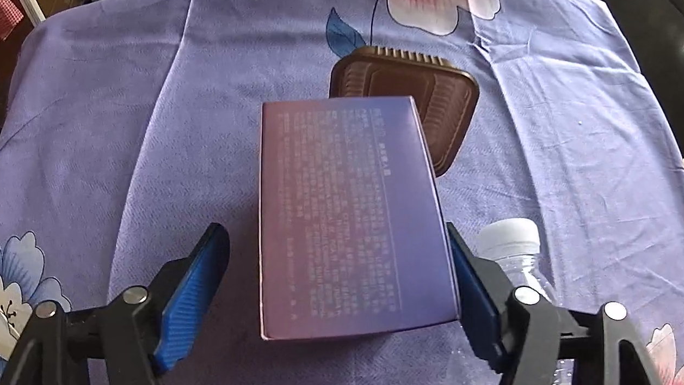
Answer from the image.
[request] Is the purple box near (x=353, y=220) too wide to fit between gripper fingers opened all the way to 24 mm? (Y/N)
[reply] Y
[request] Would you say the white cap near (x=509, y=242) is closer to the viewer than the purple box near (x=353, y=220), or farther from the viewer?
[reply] farther
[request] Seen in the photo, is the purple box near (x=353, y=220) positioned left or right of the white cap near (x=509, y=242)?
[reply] left
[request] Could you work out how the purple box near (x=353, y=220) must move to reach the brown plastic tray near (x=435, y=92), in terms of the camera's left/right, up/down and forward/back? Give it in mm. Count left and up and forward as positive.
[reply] -42, 45, 56
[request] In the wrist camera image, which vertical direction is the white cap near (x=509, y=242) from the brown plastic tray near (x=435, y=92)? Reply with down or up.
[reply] down
